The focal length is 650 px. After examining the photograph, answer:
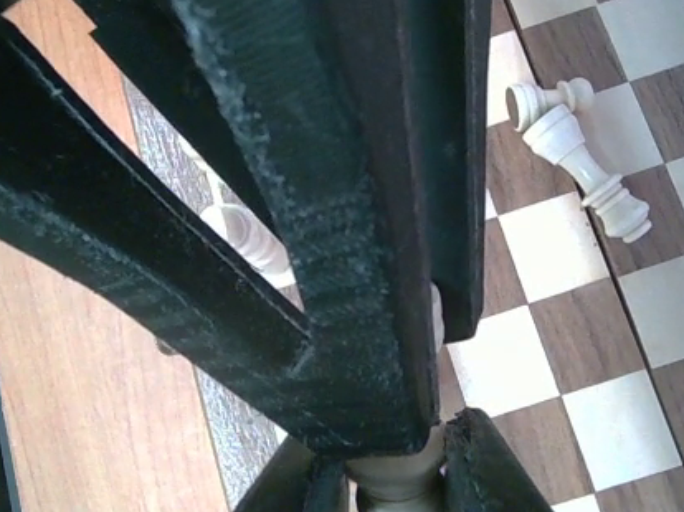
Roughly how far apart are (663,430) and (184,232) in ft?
0.605

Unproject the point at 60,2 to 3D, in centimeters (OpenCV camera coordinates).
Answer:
(-12.1, -11.0, 28.0)

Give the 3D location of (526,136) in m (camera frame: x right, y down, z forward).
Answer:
(0.059, -0.039, 0.204)

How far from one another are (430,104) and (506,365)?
5.83 inches

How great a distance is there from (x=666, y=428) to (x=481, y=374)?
2.33 inches

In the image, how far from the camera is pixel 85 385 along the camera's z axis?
0.259m

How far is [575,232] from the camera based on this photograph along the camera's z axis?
0.685 feet

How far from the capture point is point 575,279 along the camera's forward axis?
207 mm

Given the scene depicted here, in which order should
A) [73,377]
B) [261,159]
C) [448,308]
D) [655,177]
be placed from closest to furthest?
1. [261,159]
2. [448,308]
3. [655,177]
4. [73,377]

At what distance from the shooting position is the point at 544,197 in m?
0.212

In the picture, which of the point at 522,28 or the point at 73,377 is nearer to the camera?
the point at 522,28

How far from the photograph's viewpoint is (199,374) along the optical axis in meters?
0.228

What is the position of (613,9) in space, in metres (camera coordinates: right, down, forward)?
(0.095, -0.087, 0.215)

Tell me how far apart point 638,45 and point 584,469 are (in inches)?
5.60

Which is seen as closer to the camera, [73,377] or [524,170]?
[524,170]

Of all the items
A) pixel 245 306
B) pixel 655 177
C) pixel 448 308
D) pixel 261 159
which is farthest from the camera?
pixel 655 177

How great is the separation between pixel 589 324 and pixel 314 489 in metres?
0.159

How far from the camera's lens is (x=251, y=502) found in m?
0.067

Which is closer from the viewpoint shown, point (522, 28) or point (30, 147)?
point (30, 147)

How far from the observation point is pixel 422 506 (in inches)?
3.36

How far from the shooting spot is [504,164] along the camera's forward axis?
215 mm

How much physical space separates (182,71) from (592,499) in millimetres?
178

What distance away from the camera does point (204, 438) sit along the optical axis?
0.816ft
